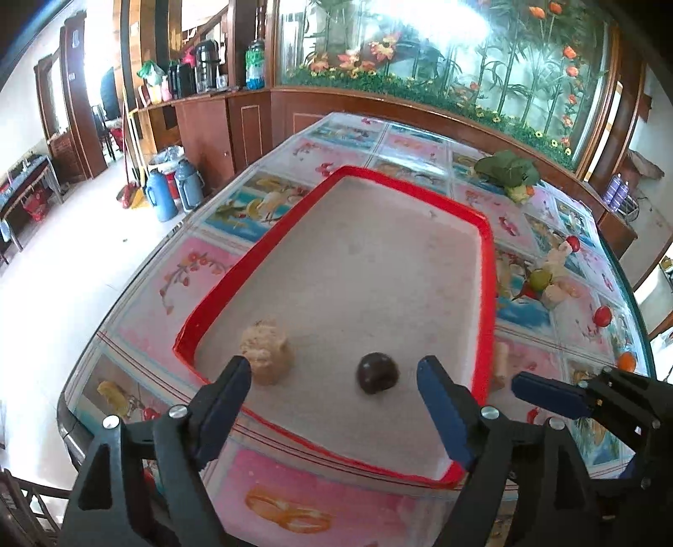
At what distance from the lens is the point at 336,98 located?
1.024m

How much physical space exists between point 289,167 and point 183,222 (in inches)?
6.78

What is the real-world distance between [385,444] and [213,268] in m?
0.203

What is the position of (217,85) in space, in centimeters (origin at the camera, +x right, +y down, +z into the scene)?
(-68.6, -121.6, 106.1)

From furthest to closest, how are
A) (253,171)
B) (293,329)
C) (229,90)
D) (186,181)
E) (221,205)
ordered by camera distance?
(186,181) → (229,90) → (253,171) → (221,205) → (293,329)

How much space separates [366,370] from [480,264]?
0.182m

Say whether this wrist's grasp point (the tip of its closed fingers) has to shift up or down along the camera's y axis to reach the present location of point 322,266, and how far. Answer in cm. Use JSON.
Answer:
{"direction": "up", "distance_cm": 5.6}

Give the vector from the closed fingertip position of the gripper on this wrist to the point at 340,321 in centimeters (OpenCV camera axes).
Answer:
(0.6, -1.0, 6.7)

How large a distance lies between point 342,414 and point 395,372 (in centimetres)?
4.4

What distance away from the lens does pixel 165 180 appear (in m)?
1.238

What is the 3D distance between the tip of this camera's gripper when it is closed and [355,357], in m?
0.054

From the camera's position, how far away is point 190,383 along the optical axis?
0.157 metres

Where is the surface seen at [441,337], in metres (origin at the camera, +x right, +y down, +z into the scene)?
(0.088, 0.039, 0.196)

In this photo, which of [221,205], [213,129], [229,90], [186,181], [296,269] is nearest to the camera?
[296,269]

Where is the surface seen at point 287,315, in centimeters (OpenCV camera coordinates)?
(-3.5, 2.0, 19.6)

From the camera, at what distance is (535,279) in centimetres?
23.5

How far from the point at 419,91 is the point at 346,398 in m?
1.357

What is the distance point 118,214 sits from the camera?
1.435m

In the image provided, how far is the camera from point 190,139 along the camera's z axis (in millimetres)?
1211

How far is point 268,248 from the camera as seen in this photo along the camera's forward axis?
0.222 meters

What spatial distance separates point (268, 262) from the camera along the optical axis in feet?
0.730

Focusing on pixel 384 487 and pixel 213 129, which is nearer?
pixel 384 487

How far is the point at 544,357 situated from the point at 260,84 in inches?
60.49

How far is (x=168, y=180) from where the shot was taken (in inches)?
50.66

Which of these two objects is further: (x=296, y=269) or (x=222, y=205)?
(x=222, y=205)

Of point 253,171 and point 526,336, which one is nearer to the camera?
point 526,336

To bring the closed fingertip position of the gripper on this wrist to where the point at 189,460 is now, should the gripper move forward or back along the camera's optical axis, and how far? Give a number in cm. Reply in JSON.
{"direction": "back", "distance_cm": 8.0}
